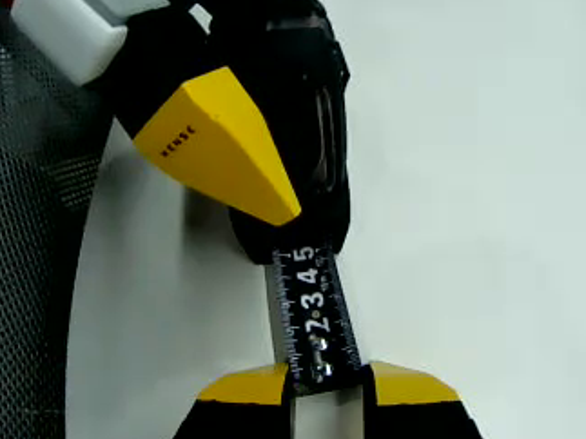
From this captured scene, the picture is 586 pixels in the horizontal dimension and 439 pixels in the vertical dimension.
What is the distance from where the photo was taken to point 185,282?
0.153m

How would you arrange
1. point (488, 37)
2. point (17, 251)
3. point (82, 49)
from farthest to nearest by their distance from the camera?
point (488, 37)
point (17, 251)
point (82, 49)

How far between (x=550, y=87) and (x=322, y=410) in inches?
9.34

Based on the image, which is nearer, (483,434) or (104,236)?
(483,434)

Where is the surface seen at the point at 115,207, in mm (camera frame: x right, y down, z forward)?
(-89, -4, 178)

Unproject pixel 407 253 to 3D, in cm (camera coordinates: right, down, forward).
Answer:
(4.6, 1.4, 15.2)

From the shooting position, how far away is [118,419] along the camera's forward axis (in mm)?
122

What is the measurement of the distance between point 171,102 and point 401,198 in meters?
0.114

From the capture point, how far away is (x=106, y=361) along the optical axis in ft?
0.444

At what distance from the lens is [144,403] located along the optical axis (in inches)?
4.96

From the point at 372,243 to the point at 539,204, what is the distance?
3.40 inches

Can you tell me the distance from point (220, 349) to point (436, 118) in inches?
6.19

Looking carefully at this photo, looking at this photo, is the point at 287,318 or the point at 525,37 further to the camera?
the point at 525,37

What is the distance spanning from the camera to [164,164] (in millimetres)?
98

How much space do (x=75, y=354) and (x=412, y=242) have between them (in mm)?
150

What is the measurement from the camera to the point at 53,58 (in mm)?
77

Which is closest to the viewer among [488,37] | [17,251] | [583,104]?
[17,251]

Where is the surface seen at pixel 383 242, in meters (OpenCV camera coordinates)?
(0.037, 0.010, 0.156)

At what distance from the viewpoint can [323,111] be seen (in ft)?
0.362

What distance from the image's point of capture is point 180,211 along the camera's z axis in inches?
6.82

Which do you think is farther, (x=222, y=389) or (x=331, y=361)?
(x=331, y=361)

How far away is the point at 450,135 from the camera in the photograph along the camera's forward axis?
0.186 metres

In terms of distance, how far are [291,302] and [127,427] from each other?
8.0 centimetres
